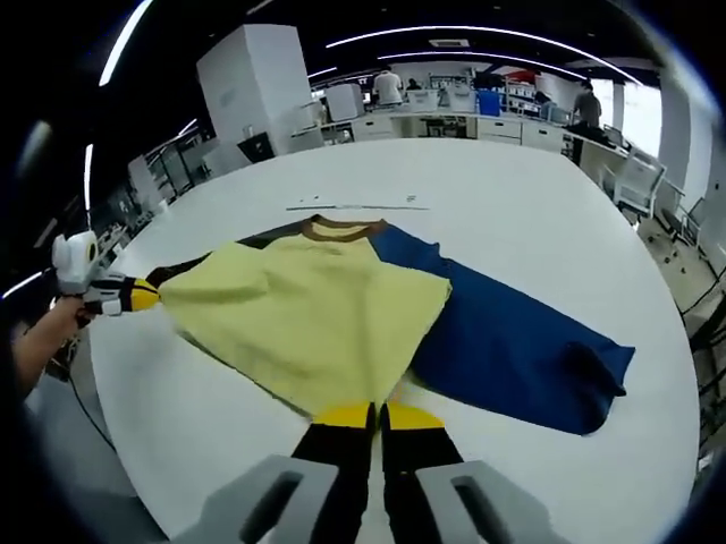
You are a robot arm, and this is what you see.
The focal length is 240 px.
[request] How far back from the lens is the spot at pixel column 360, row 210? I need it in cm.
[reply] About 39.2 cm.
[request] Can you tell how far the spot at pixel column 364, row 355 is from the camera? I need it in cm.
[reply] About 16.1 cm.
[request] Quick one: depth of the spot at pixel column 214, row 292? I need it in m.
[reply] About 0.240 m.
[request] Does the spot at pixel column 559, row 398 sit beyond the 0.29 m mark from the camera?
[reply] No.
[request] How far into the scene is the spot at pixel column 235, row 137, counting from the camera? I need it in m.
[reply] About 2.132 m.
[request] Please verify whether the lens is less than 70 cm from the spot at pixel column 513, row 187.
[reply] Yes.
